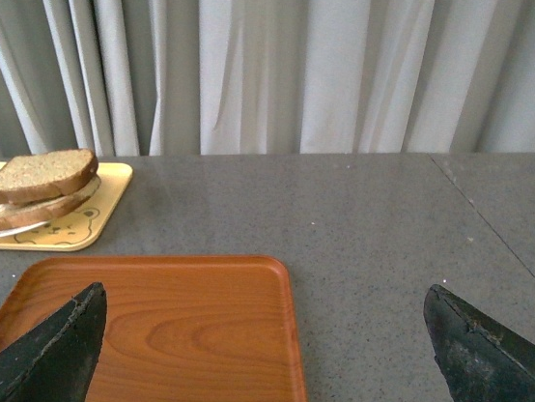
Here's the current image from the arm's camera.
Sideways adjustment for the brown wood-grain tray located at column 200, row 358?
A. right by 4.0 centimetres B. left by 4.0 centimetres
-> B
Would moving the gripper 9 centimetres in its pointing direction leave it still before the brown wood-grain tray located at column 200, row 358?
A. Yes B. No
-> A
In the gripper's frame of reference, is the brown wood-grain tray located at column 200, row 358 up or down from the jaws' axis, and how much?
A. down by 22.8 centimetres B. up by 22.8 centimetres
-> A
